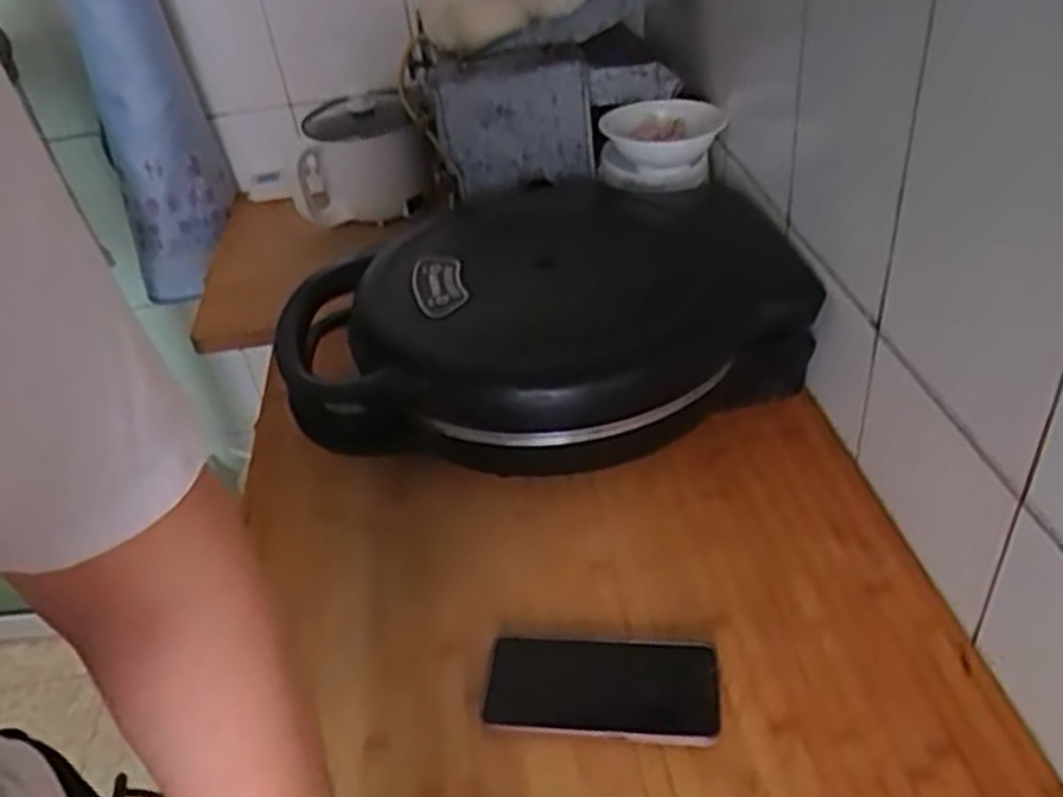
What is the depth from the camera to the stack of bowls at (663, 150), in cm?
94.2
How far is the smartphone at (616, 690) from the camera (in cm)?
60.7
